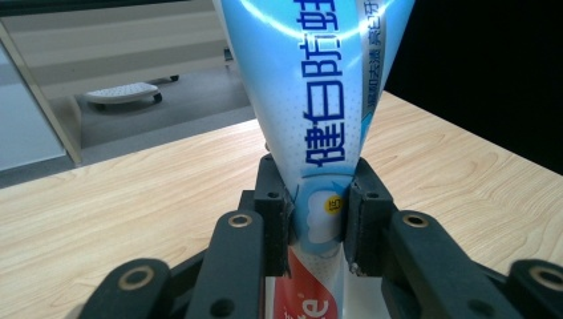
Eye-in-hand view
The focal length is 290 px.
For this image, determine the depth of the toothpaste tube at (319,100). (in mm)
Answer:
78 millimeters
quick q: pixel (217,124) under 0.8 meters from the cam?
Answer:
no
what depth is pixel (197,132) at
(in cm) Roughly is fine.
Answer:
156 centimeters
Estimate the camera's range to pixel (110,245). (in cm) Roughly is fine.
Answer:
27 centimeters
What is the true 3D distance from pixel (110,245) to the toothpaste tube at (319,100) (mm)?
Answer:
270 millimeters
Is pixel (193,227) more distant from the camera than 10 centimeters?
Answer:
yes
